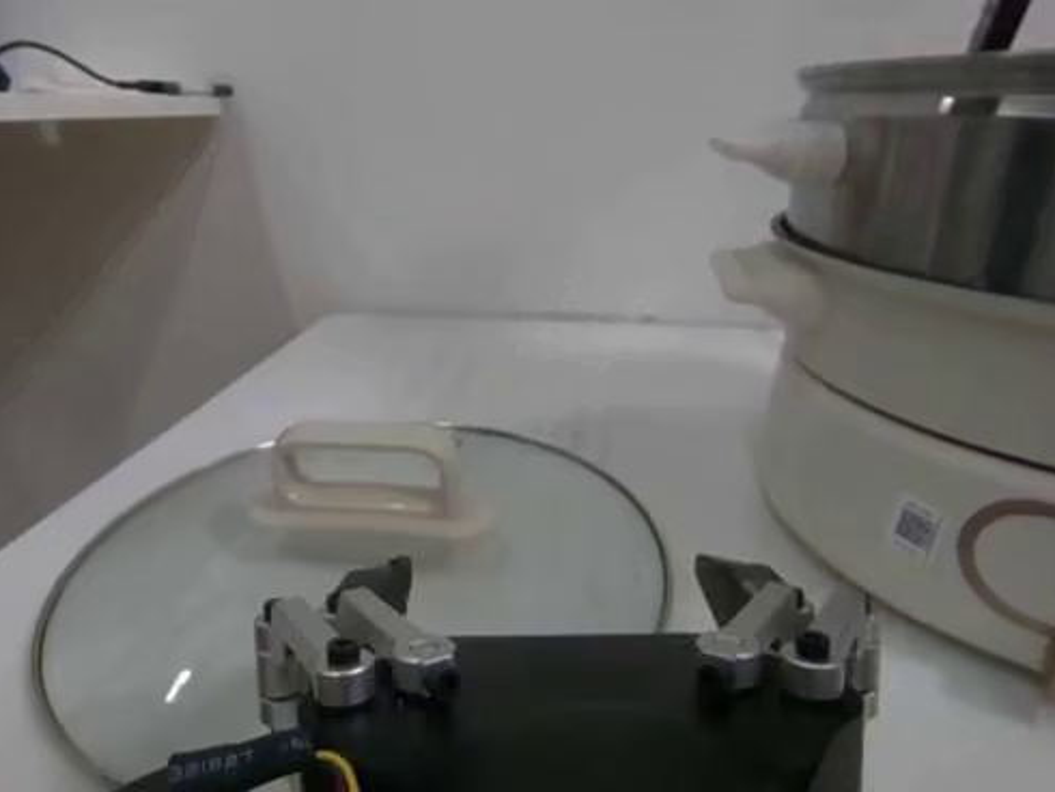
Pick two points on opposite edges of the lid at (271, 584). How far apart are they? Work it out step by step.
True size ≈ 28.7 cm
Edge pixels: (35, 652), (621, 486)
Size in pixels = √((621 - 35)² + (652 - 486)²) = 609 px
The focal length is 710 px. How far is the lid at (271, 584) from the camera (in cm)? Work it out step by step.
Distance from the camera = focal length × true size / size in pixels = 710 × 28.7 / 609 = 33.5 cm
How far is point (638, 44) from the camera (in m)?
0.619
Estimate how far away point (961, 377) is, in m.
0.257
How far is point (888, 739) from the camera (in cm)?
24.9
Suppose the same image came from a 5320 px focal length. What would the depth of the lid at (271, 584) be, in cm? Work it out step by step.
Distance from the camera = focal length × true size / size in pixels = 5320 × 28.7 / 609 = 250.7 cm
